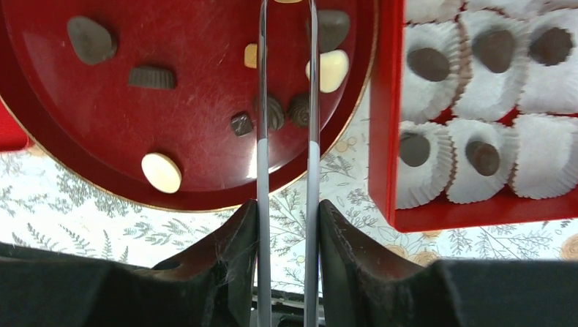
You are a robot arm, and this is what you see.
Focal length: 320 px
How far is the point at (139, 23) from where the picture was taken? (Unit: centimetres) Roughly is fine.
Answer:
It's about 25cm away.
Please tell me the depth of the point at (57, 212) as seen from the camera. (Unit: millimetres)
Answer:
Roughly 307mm from the viewpoint.
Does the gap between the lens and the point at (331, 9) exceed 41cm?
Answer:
no
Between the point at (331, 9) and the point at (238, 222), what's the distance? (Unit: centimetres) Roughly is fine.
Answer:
Roughly 21cm.
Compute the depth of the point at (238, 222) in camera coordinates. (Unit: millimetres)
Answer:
110mm or so.
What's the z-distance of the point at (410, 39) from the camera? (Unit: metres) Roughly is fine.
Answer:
I'd estimate 0.26m.
